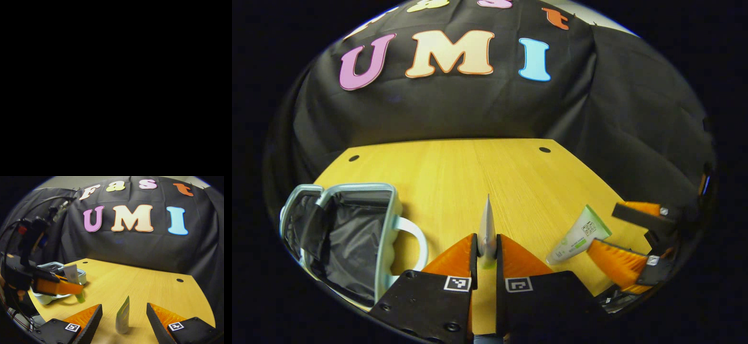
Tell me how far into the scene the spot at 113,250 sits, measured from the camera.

82.9 cm.

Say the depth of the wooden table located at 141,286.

46.0 cm.

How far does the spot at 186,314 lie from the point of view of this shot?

19.3 cm.

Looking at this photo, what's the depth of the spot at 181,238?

52.9 cm.

